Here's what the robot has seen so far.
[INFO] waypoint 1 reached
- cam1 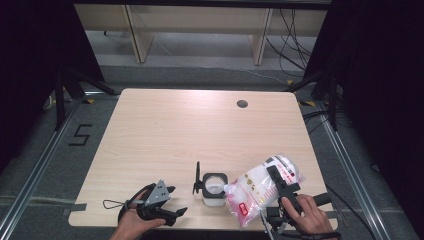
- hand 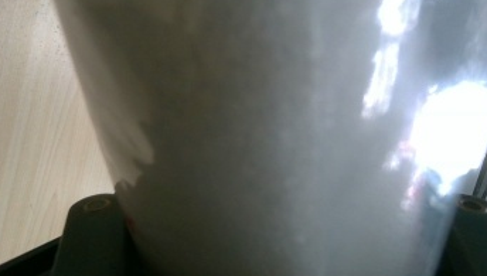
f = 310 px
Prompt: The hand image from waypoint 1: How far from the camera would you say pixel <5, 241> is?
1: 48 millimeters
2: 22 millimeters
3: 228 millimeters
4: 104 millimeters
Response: 3

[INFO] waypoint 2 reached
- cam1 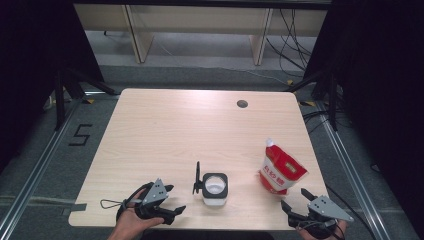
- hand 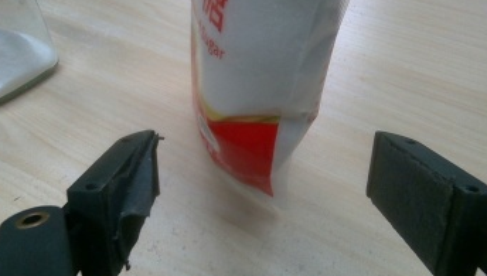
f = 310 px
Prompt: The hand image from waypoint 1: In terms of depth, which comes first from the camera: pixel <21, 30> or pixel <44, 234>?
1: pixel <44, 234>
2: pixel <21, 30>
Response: 2

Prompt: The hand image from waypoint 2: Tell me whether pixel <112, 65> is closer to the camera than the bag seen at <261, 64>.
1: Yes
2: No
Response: 2

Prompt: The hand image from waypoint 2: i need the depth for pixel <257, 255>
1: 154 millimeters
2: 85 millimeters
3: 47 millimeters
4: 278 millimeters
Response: 1

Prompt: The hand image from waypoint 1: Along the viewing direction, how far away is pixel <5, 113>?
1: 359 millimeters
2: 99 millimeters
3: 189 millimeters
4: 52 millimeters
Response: 3

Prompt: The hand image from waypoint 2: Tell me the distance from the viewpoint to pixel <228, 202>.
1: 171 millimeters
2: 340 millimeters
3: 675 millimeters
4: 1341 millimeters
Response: 1

